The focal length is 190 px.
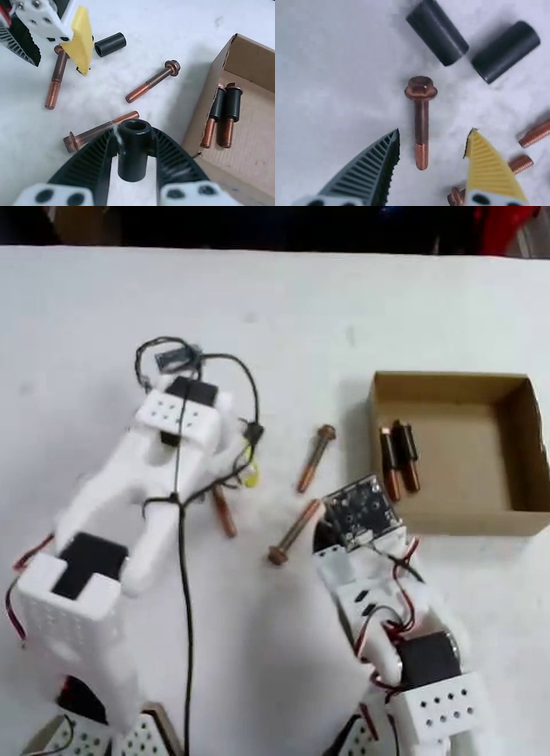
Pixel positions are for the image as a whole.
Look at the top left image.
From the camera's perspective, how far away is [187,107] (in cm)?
22.3

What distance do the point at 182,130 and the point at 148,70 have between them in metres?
0.08

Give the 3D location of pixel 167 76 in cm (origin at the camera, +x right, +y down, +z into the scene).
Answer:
(3.2, -3.2, 23.7)

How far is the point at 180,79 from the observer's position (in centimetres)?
24.0

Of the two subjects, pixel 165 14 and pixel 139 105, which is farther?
pixel 165 14

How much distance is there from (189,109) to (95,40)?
0.14 m

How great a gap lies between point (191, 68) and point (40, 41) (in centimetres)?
18.5

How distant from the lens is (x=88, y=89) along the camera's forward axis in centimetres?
21.0

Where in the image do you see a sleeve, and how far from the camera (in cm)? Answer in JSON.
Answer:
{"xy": [133, 150], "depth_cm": 11.8}

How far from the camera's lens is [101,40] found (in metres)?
0.23

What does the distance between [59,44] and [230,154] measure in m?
0.23

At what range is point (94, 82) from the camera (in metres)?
0.21

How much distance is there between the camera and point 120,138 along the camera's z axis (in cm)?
11.9

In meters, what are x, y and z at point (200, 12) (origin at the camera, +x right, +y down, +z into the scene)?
(0.095, -0.145, 0.310)

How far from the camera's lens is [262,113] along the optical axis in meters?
0.24

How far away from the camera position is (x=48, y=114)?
0.19 metres

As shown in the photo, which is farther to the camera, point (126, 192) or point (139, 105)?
point (139, 105)

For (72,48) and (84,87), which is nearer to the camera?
(72,48)
